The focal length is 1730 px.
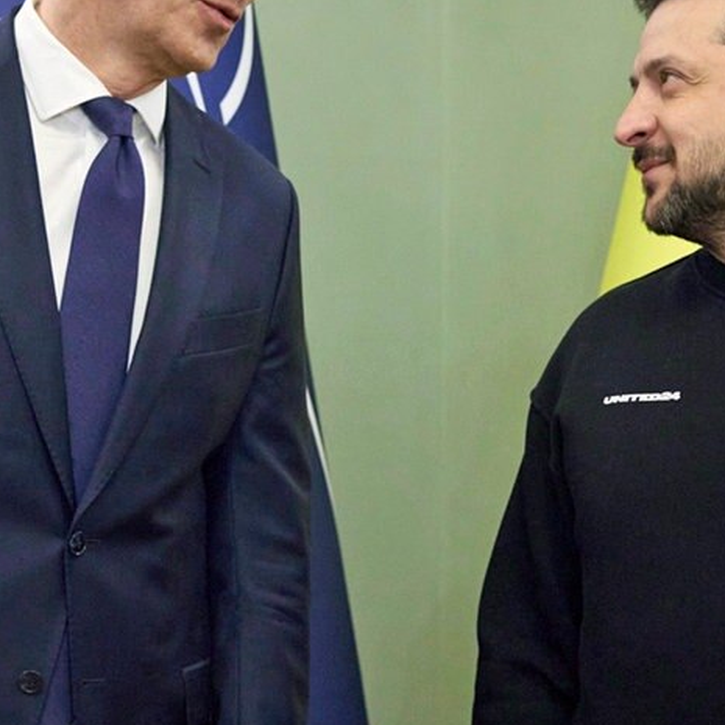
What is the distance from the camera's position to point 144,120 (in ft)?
5.39

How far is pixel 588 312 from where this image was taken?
1833mm

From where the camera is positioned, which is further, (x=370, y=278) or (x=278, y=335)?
(x=370, y=278)

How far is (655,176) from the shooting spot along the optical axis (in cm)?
173

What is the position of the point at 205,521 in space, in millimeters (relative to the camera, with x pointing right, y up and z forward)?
(-150, -152, 1650)

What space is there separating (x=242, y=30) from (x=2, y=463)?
3.36ft

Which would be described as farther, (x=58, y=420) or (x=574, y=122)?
(x=574, y=122)

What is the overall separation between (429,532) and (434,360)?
287 millimetres

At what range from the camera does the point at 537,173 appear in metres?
2.81

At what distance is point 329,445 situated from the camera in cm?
278

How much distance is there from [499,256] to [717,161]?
118 cm

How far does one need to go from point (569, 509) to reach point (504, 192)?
46.2 inches

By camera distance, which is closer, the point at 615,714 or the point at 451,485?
the point at 615,714

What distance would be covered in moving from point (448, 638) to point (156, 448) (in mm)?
1418

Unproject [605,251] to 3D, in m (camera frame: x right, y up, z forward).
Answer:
(0.39, 0.18, 2.73)

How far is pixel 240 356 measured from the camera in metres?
1.62

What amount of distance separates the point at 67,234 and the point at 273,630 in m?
0.42

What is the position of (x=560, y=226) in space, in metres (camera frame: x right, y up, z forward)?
(0.32, 0.22, 2.78)

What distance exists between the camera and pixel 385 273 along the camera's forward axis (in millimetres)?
2826

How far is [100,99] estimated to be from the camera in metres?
1.61

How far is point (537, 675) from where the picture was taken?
1.74 metres
